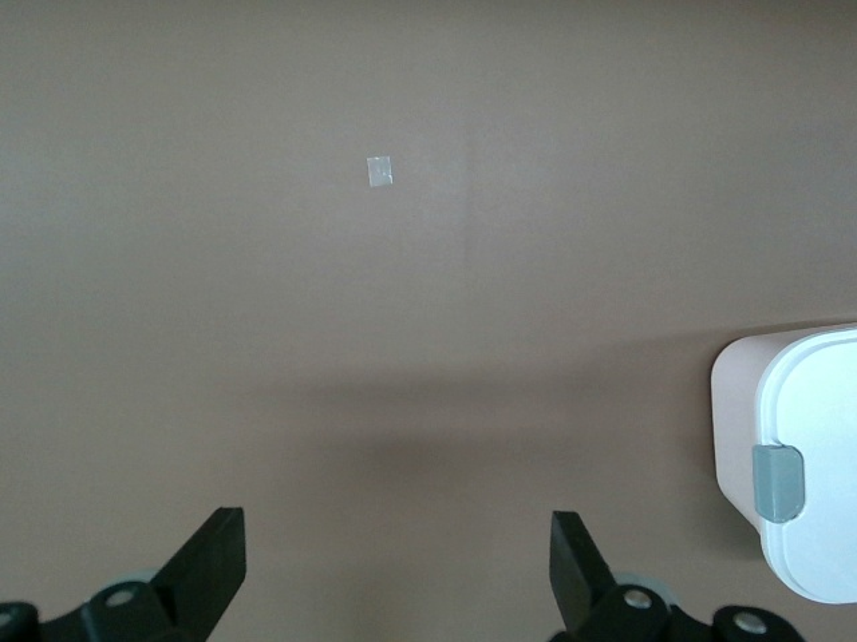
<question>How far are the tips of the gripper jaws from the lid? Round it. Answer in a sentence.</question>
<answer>The gap between the jaw tips and the lid is about 42 centimeters.</answer>
